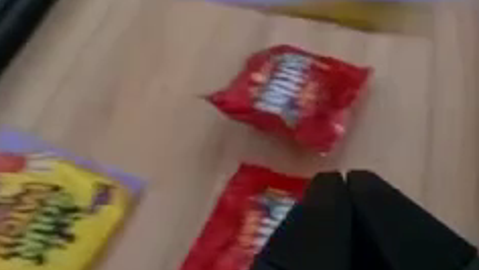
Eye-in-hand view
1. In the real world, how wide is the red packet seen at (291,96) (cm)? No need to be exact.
6 centimeters
